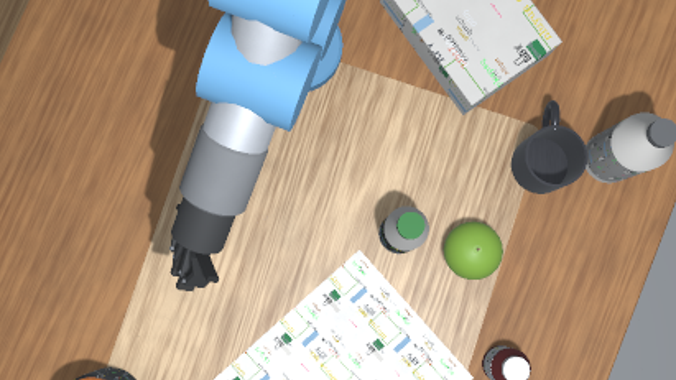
Q1. the bottle at (403, 231) further than 2 feet from cam
Return a boolean.
A1. True

Q2. Say the depth of the box at (469, 18). Measure in feet.
A2. About 4.1 feet.

Q3. Would you say pixel (502, 352) sits under 2.6 feet away from the camera? Return a boolean.
A3. False

Q4. Pixel (494, 257): less than 7.2 feet from camera? Return a boolean.
A4. True

Q5. What distance separates pixel (522, 97) from the camera? Measure in feet.
A5. About 4.3 feet.

